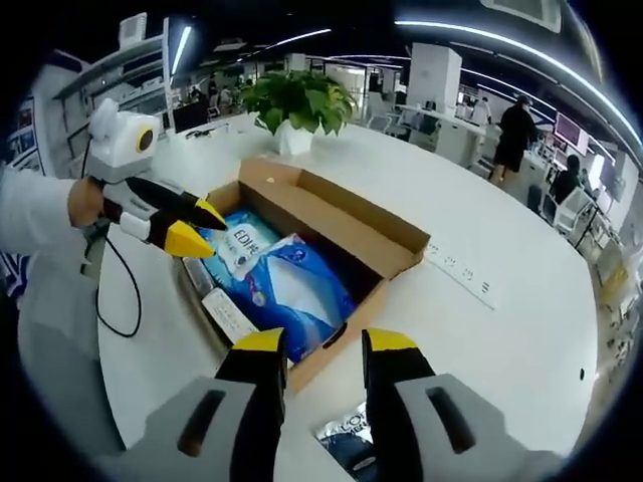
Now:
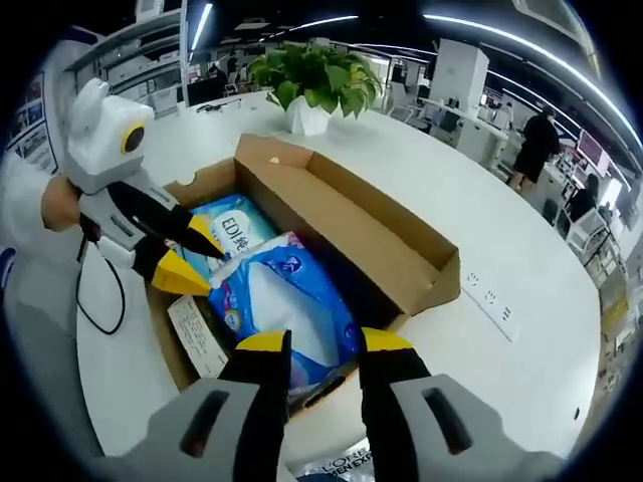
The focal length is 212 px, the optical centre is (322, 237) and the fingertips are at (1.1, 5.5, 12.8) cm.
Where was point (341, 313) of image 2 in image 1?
[339, 286]
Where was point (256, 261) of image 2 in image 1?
[272, 255]
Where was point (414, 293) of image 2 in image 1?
[392, 266]
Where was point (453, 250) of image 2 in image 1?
[426, 238]
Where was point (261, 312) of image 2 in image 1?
[280, 291]
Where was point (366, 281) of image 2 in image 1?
[355, 261]
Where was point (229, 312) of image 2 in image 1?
[255, 294]
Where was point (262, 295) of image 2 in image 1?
[279, 279]
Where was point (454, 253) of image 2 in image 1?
[428, 240]
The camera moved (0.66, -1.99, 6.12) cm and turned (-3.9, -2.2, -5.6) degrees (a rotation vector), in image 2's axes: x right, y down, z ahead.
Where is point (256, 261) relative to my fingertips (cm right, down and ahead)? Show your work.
Match in image 1: (272, 255)
Lens distortion: small
Corrected for the turn = (272, 255) rotated by (3.9, 2.2, 5.6) degrees = (280, 236)
Shift in y = 236 - 261 = -25 px
Pixels from centre = 236 - 237 = -1 px
Depth = (focal length × move down - pixels from centre × move ahead) / shift = (212 × (-1.99) - (-1) × 6.12) / (-25) = (-421.88 - (-6.12)) / (-25) = -415.76 / (-25) = 16.6 cm
Right of the camera ≈ -5.4 cm
Down from the camera ≈ 1.9 cm
Offset = (right, down, depth) - fingertips = (-5.4, 1.9, 16.6) - (1.1, 5.5, 12.8) = (-6.5, -3.6, 3.8) cm
Between the fingers? no
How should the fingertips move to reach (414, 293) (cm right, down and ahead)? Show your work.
Match in image 1: (392, 266)
Lens distortion: too large to triangulate
Depth ≈ 16.0 cm
Right of the camera ≈ 7.6 cm
Down from the camera ≈ 4.6 cm
Offset = (right, down, depth) - fingertips = (7.6, 4.6, 16.0) - (1.1, 5.5, 12.8) = (6.5, -0.9, 3.2) cm
Between the fingers? no
